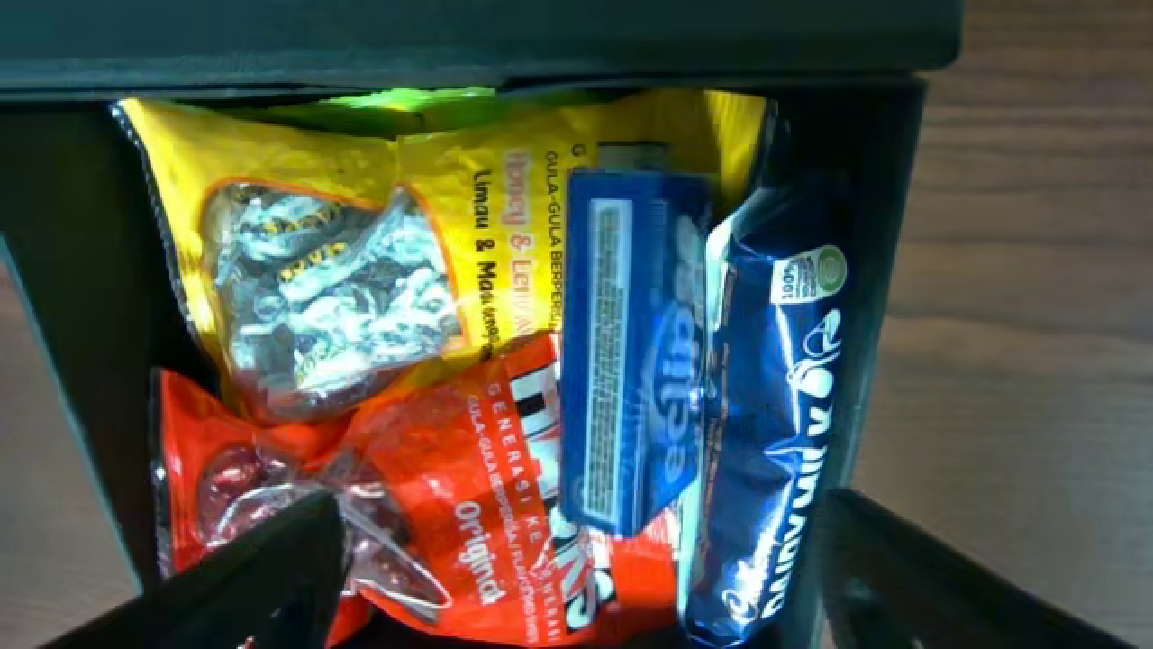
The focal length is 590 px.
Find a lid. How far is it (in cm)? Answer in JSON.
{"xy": [81, 45], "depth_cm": 12.1}
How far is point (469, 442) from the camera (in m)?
0.157
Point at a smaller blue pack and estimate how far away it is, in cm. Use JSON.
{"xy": [638, 213], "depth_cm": 11.5}
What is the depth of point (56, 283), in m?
0.141
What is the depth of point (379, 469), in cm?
15.8
